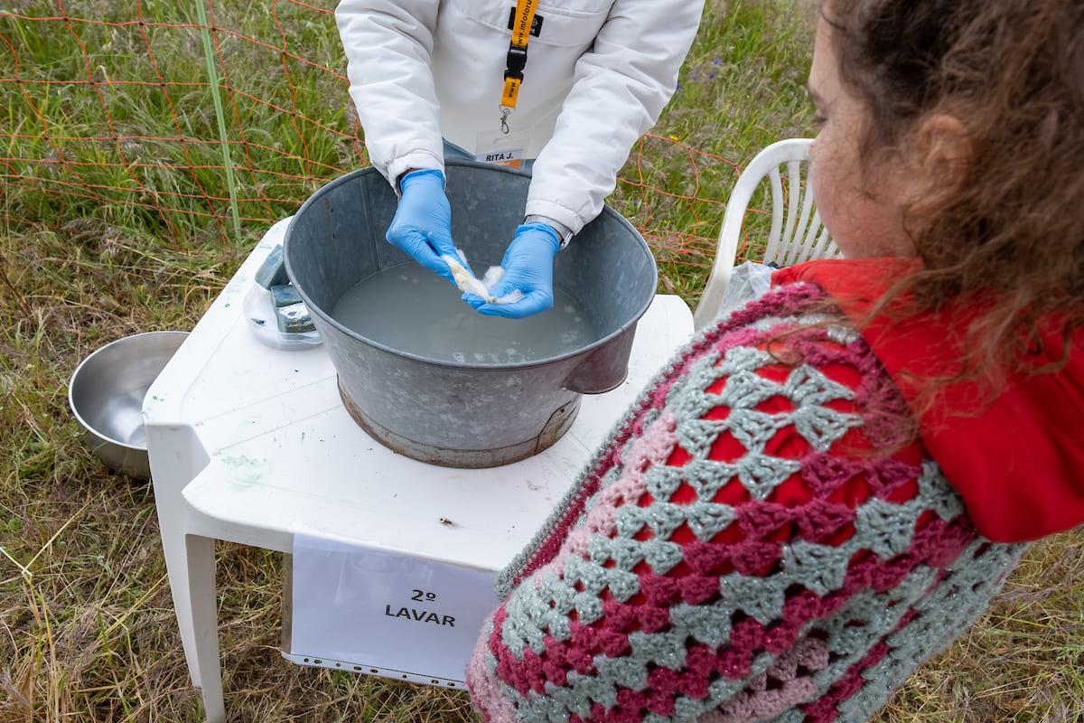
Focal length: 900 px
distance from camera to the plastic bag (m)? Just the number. 1.58
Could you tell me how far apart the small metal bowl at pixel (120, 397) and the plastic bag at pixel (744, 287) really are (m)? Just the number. 1.18
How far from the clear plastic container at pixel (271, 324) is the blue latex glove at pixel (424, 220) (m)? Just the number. 0.24
